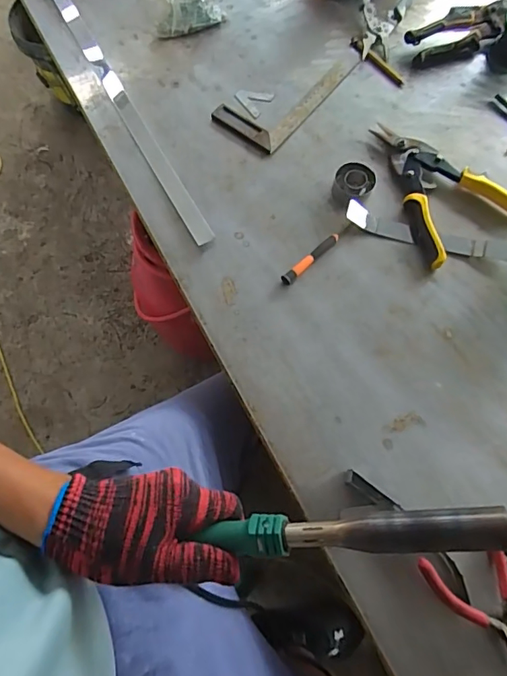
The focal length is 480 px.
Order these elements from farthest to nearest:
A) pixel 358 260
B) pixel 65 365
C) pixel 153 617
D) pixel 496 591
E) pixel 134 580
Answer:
pixel 65 365 > pixel 358 260 > pixel 496 591 > pixel 153 617 > pixel 134 580

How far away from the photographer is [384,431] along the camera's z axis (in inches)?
22.12

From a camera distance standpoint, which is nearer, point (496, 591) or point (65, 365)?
point (496, 591)

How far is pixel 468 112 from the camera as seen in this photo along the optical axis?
0.698 meters

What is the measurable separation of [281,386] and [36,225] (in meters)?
1.261

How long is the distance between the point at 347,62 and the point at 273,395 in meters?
0.538

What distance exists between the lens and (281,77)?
0.711 m

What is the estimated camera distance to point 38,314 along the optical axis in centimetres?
139.1

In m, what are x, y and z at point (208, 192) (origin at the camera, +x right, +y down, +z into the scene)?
(-0.063, -0.204, 0.643)

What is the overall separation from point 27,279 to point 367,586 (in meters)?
1.281

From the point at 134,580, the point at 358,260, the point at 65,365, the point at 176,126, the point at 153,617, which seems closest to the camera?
the point at 134,580

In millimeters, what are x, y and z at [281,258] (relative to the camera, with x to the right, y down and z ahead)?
(36, -105, 615)

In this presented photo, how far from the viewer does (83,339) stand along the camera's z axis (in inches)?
54.18

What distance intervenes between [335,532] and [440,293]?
377 mm

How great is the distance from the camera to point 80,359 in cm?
136.4

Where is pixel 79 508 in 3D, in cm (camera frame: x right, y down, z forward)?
(-12.4, 11.9, 34.9)

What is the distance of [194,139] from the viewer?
2.230 ft

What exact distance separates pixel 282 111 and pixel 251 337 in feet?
1.179

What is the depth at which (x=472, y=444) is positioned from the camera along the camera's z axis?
556 mm

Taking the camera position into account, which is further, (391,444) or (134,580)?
(391,444)

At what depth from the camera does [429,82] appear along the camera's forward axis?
2.343ft

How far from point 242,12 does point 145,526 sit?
2.589 feet

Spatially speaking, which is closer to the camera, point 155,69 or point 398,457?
point 398,457
